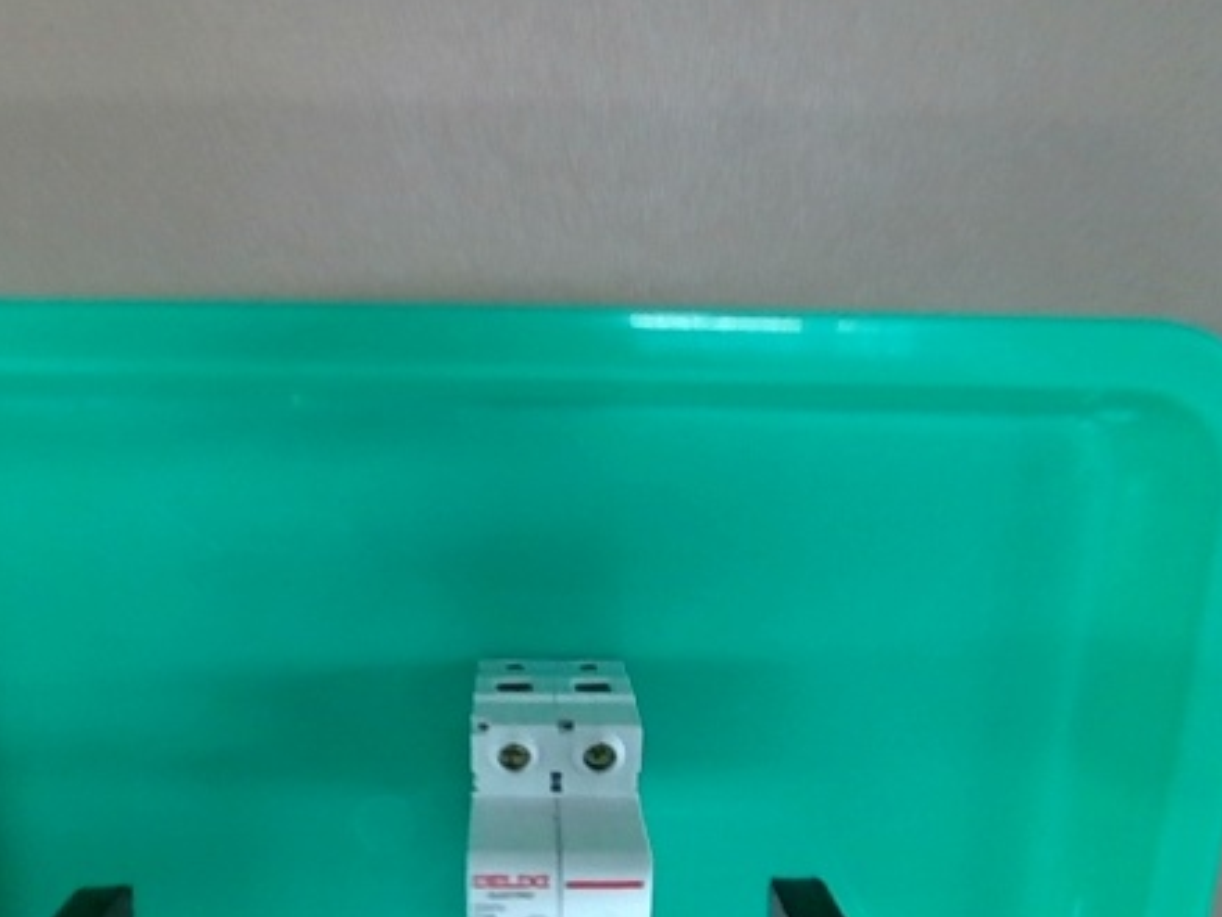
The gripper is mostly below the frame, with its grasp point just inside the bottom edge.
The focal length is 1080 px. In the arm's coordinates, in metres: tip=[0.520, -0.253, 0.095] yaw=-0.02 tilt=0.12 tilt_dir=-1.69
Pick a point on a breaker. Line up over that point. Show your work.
Breaker: pixel (562, 857)
Where the gripper would land: (472, 720)
Offset right in the image ≈ 0.018 m
Offset up in the image ≈ -0.017 m
Image right, in the arm's axes = (cos(yaw), sin(yaw)) = (cos(-0.02), sin(-0.02)) = (1.000, -0.020)
Image up, in the arm's axes = (-sin(yaw), cos(yaw)) = (0.020, 1.000)
Move = offset right × image right + offset up × image up = 0.018 × (1.000, -0.020) + (-0.017) × (0.020, 1.000) = (0.018, -0.017) m
Goal = tip + move = (0.520, -0.253) + (0.018, -0.017) = (0.538, -0.270) m
Distance to move = √(0.018² + (-0.017)²) = 0.025 m
Lined up to begin with (within 0.02 m)? 0.025 ≥ 0.02, so no
